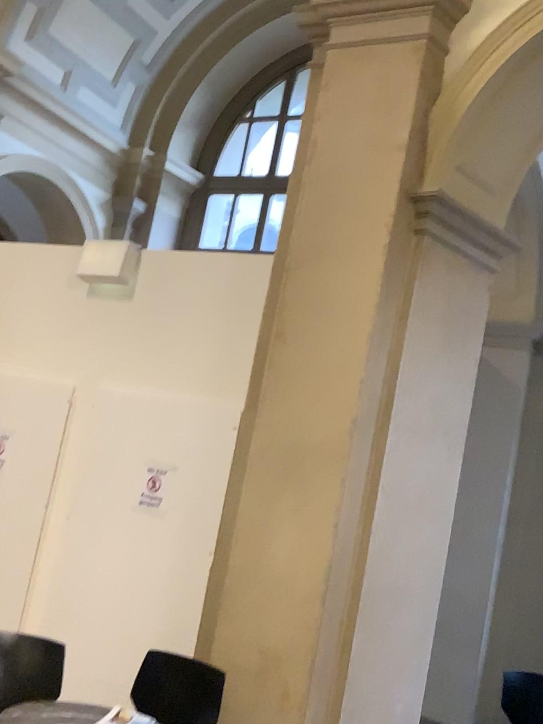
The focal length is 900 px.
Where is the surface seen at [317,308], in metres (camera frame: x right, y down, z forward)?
(0.23, -0.27, 4.42)

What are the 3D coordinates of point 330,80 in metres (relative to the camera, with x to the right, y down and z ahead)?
(0.31, -1.45, 4.67)

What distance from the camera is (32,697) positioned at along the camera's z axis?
152 inches

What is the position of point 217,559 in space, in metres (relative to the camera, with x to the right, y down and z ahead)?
(-0.27, 0.99, 4.49)

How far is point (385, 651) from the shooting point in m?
4.41

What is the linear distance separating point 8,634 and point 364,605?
1662 millimetres

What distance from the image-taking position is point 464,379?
4.71 metres

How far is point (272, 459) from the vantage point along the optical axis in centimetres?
438

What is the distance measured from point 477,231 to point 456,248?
0.61 feet

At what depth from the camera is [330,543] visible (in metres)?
4.10

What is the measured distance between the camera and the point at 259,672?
13.6ft

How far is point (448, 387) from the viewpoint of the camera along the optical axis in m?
4.61

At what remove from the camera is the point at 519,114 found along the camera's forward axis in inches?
180

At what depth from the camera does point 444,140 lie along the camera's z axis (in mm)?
4410

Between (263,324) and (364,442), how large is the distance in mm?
850
